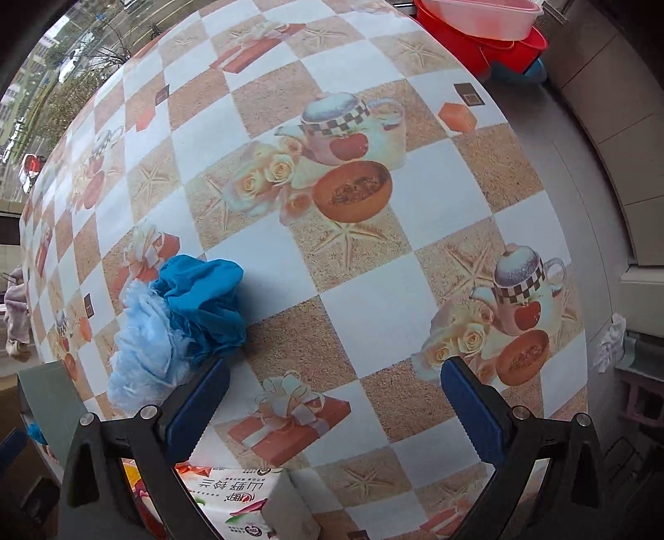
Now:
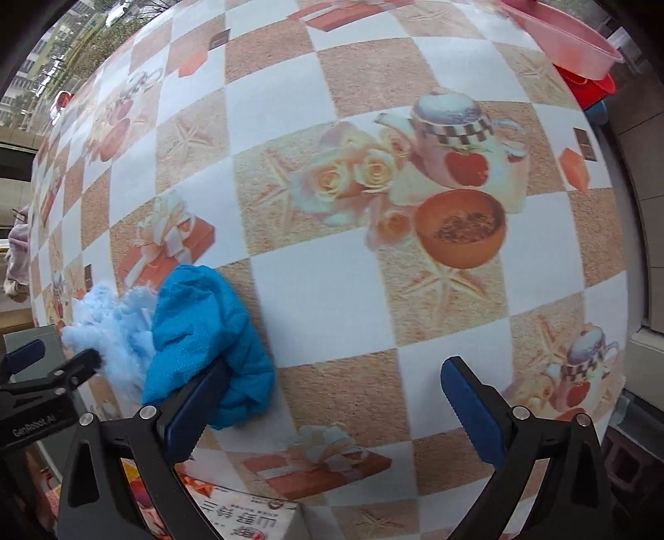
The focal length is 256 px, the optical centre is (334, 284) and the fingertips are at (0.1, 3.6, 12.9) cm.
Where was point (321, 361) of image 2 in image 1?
[264, 318]
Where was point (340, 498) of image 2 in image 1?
[318, 455]
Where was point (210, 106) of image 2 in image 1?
[163, 151]
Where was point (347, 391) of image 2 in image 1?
[290, 339]
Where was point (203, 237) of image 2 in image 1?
[172, 247]
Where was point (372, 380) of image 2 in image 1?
[306, 326]
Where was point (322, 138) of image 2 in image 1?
[240, 157]
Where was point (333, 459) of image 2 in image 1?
[297, 410]
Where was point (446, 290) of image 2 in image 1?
[348, 241]
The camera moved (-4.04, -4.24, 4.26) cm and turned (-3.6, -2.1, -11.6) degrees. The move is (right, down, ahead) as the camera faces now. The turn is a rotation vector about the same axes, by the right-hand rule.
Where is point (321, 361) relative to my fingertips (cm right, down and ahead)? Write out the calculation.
Match in image 1: (264, 318)
Lens distortion: small
Without the rotation = (264, 318) rotated by (3.6, 2.1, 11.6) degrees = (271, 288)
Shift in y = 288 - 361 = -73 px
Pixels from centre = 288 - 284 = 4 px
Depth = (focal length * move down - pixels from centre * move ahead) / shift = (256 * (-4.24) - 4 * 4.26) / (-73) = (-1085.44 - 17.04) / (-73) = -1102.48 / (-73) = 15.1 cm
Right of the camera = (x - centre x) * depth / focal length = (321 - 334) * 15.1 / 256 = -0.8 cm
Down from the camera = (y - centre y) * depth / focal length = (361 - 284) * 15.1 / 256 = 4.5 cm
Offset = (right, down, depth) - fingertips = (-0.8, 4.5, 15.1) - (0.1, 3.6, 12.9) = (-0.9, 0.9, 2.2) cm
Between the fingers? no
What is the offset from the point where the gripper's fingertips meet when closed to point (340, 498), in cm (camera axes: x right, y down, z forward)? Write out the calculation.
Match in image 1: (318, 455)
Lens distortion: too large to triangulate
Depth: about 15.5 cm
Right of the camera: about 0.5 cm
Down from the camera: about 17.4 cm
Offset = (right, down, depth) - fingertips = (0.5, 17.4, 15.5) - (0.1, 3.6, 12.9) = (0.4, 13.8, 2.6) cm
Between the fingers? no
